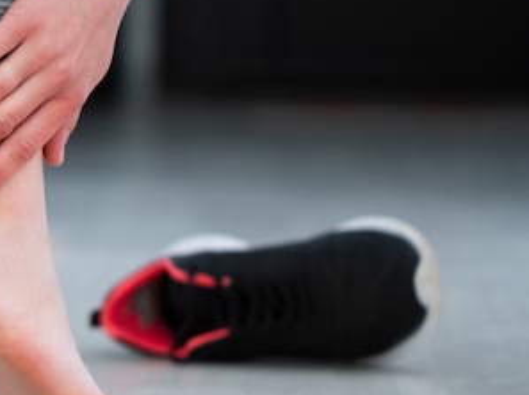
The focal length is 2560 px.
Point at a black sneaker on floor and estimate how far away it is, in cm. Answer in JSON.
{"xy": [278, 296], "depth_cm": 202.0}
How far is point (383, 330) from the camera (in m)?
1.973
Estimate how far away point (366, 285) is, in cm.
198.9
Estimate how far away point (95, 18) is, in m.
1.616
